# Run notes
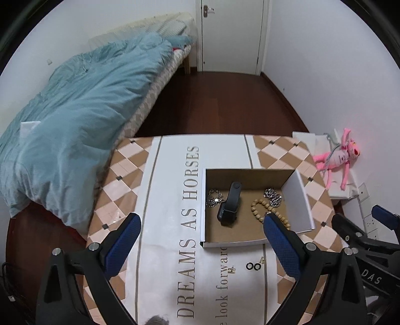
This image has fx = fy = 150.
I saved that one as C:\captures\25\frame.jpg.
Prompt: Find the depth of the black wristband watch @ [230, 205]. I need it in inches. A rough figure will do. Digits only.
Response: 9

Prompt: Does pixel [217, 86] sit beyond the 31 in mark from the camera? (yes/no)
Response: Yes.

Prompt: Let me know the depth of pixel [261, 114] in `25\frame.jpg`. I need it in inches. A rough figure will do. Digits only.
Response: 49

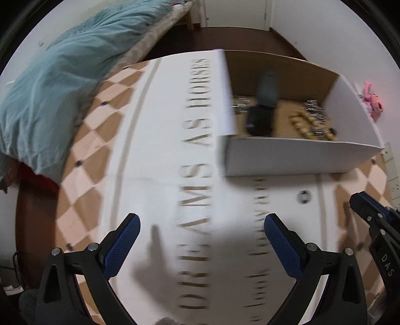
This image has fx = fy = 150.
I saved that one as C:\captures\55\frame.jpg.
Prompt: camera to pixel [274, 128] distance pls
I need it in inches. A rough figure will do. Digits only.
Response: 6

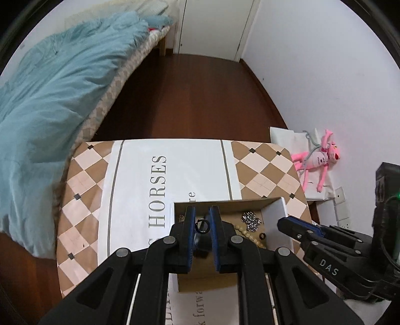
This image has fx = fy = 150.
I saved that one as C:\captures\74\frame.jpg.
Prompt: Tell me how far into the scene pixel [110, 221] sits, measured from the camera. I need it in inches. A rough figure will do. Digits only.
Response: 9

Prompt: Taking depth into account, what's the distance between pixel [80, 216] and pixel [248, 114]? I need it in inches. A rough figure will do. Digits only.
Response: 49

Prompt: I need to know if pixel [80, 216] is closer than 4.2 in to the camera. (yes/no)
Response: No.

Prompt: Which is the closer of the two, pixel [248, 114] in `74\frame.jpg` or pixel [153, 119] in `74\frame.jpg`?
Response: pixel [153, 119] in `74\frame.jpg`

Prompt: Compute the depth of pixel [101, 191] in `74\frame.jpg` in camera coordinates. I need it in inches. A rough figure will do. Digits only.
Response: 10

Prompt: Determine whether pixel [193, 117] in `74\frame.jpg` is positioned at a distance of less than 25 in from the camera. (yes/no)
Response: No.

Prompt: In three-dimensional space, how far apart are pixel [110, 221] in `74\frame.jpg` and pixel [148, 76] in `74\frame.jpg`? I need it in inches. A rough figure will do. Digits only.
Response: 57

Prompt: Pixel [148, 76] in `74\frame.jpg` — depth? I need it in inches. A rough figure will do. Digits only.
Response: 48

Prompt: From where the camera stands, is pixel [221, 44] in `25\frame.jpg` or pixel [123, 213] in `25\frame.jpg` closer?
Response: pixel [123, 213] in `25\frame.jpg`

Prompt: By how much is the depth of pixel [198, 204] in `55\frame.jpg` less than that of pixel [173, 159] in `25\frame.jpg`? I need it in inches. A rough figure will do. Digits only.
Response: 8

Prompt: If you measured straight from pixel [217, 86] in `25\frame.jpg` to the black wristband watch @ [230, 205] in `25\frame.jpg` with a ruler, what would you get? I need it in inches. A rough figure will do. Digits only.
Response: 65

